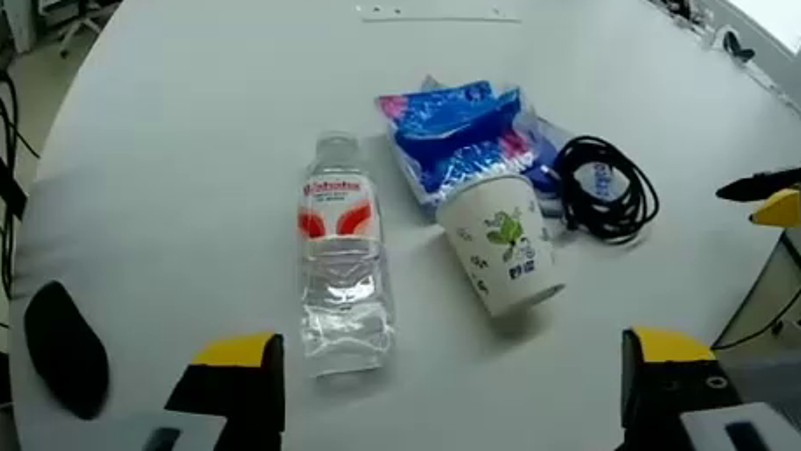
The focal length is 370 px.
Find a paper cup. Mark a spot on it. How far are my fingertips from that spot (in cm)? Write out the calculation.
Where the fingertips would meet: pixel (446, 317), depth ≈ 12.4 cm
Paper cup: pixel (490, 217), depth ≈ 22.9 cm
Ahead = object depth − fingertip depth = 22.9 − 12.4 = 10.5 cm
Right of the fingertips ≈ 2.5 cm
Down from the fingertips ≈ -2.4 cm
Straight-line distance = √(ahead² + right² + down²) = √(10.5² + 2.5² + (-2.4)²) = 11.1 cm
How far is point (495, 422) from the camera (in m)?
0.190
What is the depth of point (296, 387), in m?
0.178
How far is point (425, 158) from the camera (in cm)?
28.7
